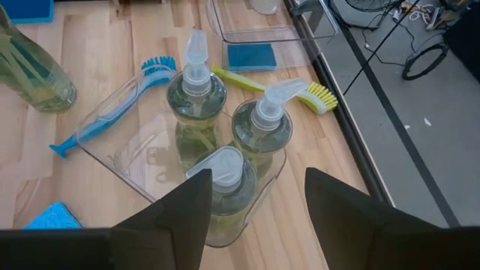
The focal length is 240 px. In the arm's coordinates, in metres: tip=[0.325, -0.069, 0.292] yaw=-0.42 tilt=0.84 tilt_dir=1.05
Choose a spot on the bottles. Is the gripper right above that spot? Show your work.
Bottles: at (224, 184)
Where the gripper would land: (235, 216)
Error right in the picture ~ -0.012 m
Error up in the picture ~ 0.019 m
Picture right, in the arm's axes = (cos(yaw), sin(yaw)) = (cos(-0.42), sin(-0.42)) = (0.913, -0.408)
Picture up, in the arm's axes = (-sin(yaw), cos(yaw)) = (0.408, 0.913)
Move = error right * picture right + error up * picture up = -0.012 * (0.913, -0.408) + 0.019 * (0.408, 0.913) = (-0.003, 0.022) m
Target = tip + move = (0.325, -0.069) + (-0.003, 0.022) = (0.322, -0.047) m
Distance to move = sqrt((-0.003)**2 + 0.022**2) = 0.022 m
Lined up (within 0.02 m)? 0.022 >= 0.02, so no
